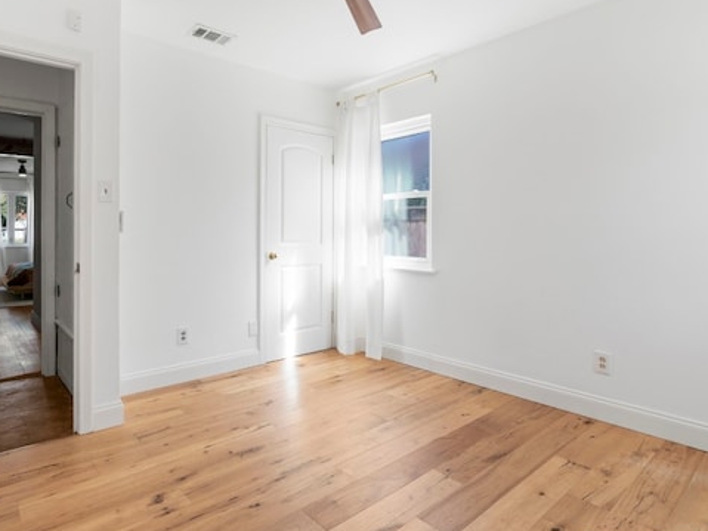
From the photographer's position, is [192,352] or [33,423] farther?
[192,352]

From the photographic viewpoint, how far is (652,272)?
2699 millimetres

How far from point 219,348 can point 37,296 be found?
2.50m

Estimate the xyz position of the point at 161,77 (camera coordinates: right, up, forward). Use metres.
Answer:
(-1.40, 1.37, 3.07)

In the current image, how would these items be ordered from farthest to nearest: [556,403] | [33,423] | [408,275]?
1. [408,275]
2. [556,403]
3. [33,423]

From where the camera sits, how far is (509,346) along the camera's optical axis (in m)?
3.30

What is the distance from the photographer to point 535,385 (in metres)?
3.18

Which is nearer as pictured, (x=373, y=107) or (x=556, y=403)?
(x=556, y=403)

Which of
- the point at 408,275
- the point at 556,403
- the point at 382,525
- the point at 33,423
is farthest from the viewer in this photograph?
the point at 408,275

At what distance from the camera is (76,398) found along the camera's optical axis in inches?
95.9

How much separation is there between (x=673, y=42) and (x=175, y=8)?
113 inches

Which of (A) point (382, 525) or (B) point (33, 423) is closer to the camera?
(A) point (382, 525)

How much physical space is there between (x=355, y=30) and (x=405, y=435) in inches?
103

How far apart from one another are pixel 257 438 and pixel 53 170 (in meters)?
2.69

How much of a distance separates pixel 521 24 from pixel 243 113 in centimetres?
213

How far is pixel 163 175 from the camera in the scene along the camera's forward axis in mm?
3109

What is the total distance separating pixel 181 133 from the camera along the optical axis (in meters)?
3.19

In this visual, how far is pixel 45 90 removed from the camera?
321 cm

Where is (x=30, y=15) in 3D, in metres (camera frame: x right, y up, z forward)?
(-1.69, 1.31, 2.12)

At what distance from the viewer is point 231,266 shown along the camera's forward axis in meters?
3.58

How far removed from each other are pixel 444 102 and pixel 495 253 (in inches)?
49.2

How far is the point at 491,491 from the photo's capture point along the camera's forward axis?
2.10 m

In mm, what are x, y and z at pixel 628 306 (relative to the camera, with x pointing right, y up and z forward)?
(1590, -234, 2792)
